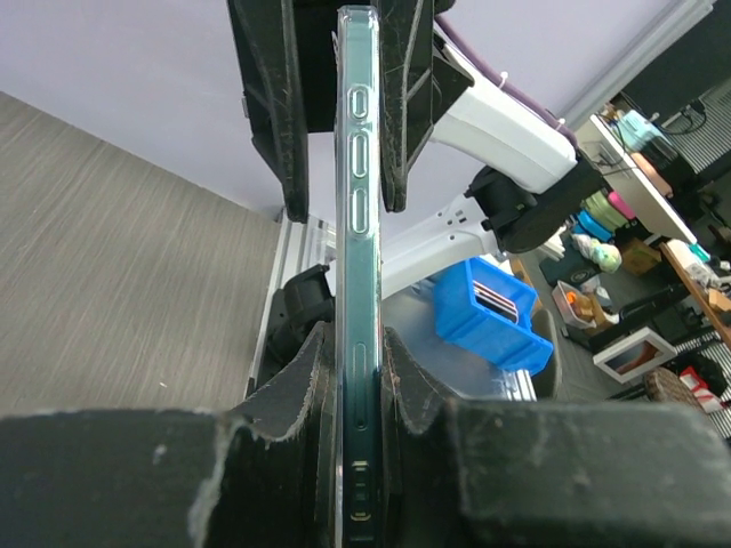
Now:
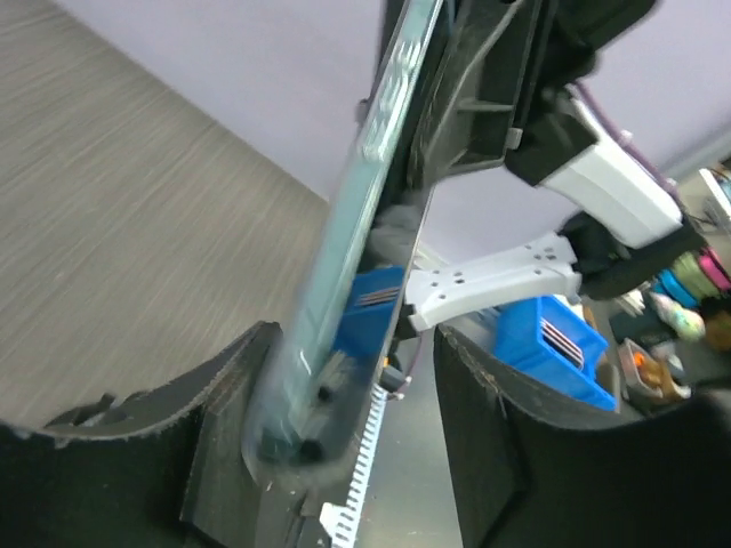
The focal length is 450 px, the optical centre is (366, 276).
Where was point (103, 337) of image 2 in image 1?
[15, 398]
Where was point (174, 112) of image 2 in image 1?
[52, 138]
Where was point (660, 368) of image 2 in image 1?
[591, 301]
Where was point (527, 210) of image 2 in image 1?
[440, 180]
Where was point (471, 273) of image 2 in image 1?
[388, 252]
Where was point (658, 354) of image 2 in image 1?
[587, 289]
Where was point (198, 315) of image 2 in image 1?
[122, 351]
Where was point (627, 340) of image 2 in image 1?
[559, 282]
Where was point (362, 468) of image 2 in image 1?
hidden
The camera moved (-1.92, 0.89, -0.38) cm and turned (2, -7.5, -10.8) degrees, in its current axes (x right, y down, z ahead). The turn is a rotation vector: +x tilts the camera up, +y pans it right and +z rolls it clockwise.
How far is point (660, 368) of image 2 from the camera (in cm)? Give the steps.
Match in image 1: (591, 301)
Lens distortion: small
Without the rotation = (591, 301) rotated by (-2, 7.5, 10.8) degrees = (660, 370)
Shift in y = 370 - 368 = 2 px, too small to triangulate
Depth by eye ≈ 298.9 cm
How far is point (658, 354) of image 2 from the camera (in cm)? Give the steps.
Match in image 1: (587, 289)
Lens distortion: small
Without the rotation = (587, 289) rotated by (-2, 7.5, 10.8) degrees = (658, 357)
Shift in y = 357 - 354 = 3 px, too small to triangulate
Depth by eye ≈ 319.4 cm
